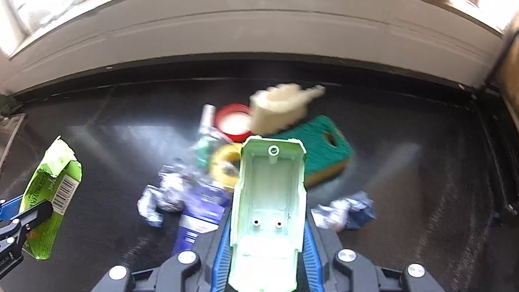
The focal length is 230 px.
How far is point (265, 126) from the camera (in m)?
0.27
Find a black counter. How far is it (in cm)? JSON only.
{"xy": [417, 211], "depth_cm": 24.2}
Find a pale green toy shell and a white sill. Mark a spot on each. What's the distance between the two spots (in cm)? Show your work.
Pale green toy shell: at (267, 206), depth ≈ 11.7 cm
White sill: at (265, 2), depth ≈ 25.8 cm
Gap across the image ≈ 22.8 cm
Depth gap = 25.8 - 11.7 = 14.1 cm
Total distance = sqrt(gap across the image^2 + depth gap^2) = sqrt(22.8^2 + 14.1^2) = 26.8 cm
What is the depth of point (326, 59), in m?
0.32
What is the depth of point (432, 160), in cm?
27.4
